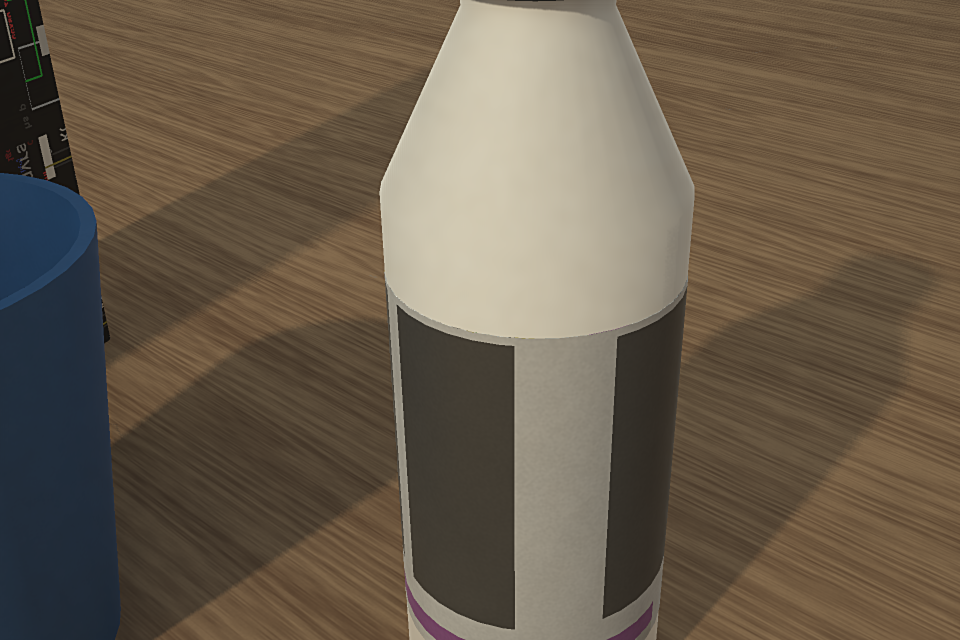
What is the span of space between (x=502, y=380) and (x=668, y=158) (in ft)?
0.15

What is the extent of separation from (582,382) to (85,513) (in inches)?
4.34

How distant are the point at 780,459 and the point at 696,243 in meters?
0.14

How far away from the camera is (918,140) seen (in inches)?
20.97

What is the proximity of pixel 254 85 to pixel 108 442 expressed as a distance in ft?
1.43

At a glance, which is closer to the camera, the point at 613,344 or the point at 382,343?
the point at 613,344

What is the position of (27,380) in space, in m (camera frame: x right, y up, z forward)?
(-0.081, -0.011, 0.193)

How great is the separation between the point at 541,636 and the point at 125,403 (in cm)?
18.0

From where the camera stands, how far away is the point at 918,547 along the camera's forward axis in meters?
0.27

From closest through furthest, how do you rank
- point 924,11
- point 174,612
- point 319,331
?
1. point 174,612
2. point 319,331
3. point 924,11

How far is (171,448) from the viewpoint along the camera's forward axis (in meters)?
0.32

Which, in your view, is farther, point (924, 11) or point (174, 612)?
point (924, 11)

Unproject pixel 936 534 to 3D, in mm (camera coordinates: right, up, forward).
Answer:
(118, -55, 278)

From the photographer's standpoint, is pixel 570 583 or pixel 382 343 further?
pixel 382 343

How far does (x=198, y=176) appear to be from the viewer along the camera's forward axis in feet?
1.66

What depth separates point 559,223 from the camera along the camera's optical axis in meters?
0.17

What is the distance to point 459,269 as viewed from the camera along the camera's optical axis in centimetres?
17.7

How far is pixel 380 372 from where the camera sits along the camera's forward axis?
352mm

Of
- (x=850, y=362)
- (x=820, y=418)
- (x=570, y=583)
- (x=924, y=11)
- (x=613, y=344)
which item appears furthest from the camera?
(x=924, y=11)

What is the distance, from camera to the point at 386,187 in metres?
0.19

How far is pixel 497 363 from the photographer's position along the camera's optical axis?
0.18m

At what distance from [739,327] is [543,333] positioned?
0.21 meters

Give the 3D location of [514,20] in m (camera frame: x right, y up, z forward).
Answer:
(0.005, 0.047, 0.169)
